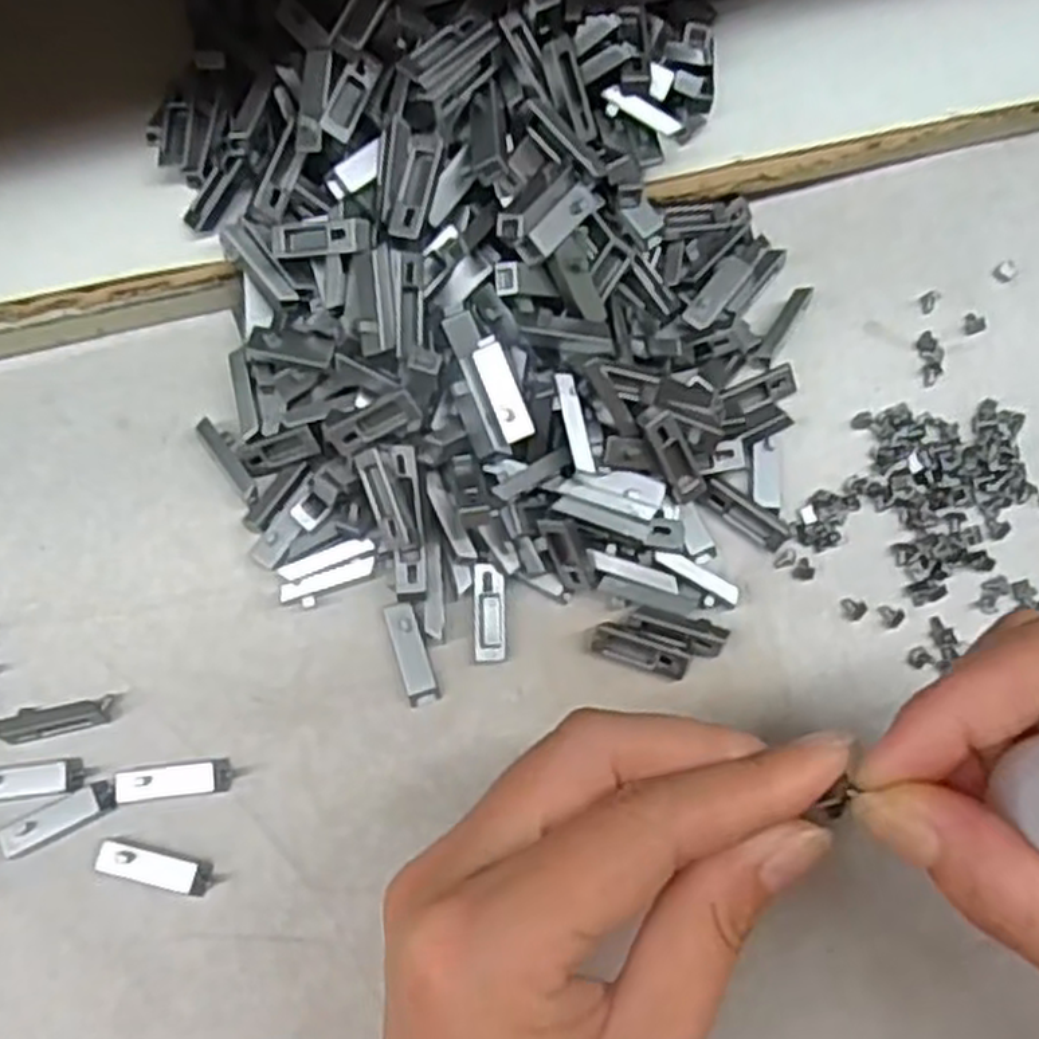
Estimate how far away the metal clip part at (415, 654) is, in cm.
24.5
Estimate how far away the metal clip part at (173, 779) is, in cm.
23.7
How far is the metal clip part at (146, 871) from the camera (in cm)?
23.1
